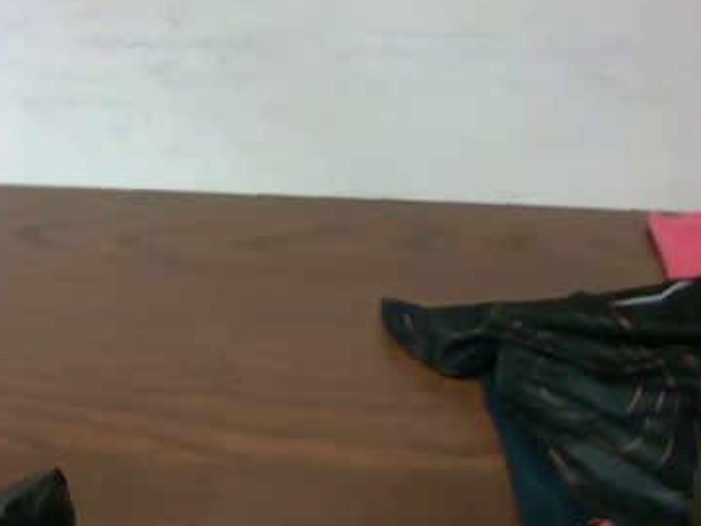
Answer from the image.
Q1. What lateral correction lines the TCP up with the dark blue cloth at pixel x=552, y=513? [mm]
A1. 81 right

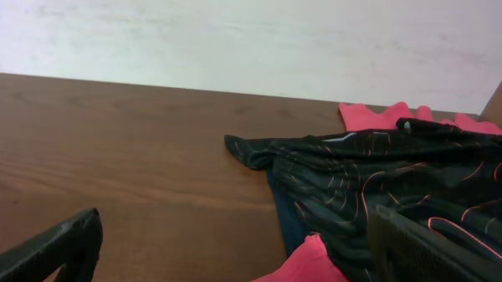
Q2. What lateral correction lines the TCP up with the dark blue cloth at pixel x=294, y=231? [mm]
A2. 67 right

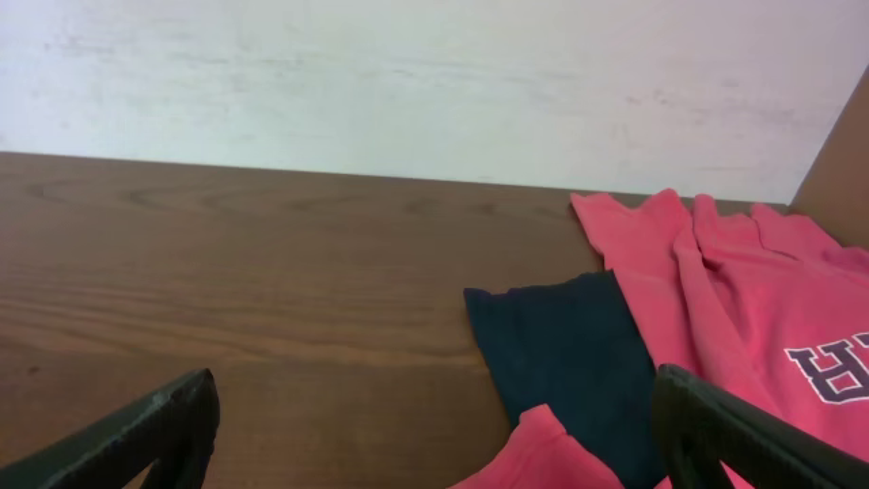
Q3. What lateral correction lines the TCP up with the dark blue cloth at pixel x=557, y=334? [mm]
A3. 101 right

